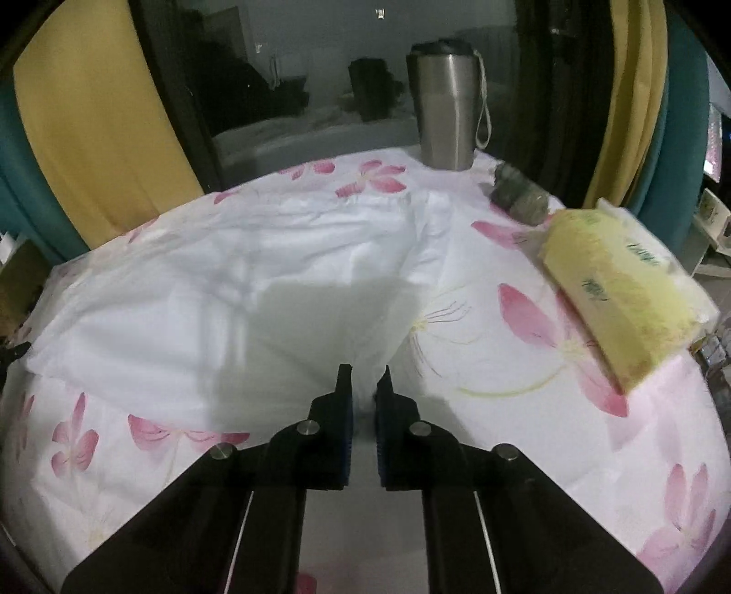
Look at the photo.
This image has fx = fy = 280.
Tell me if the surface at (x=438, y=98) is nearer to the camera than 610mm.
yes
Need to know how much deeper the surface at (x=243, y=130) is than the surface at (x=268, y=312).
Estimated 306mm.
Estimate depth: the surface at (x=289, y=236).
It's 242mm away.
Roughly how far is the surface at (x=243, y=130) from the surface at (x=215, y=210) in the actual scene?
roughly 281mm
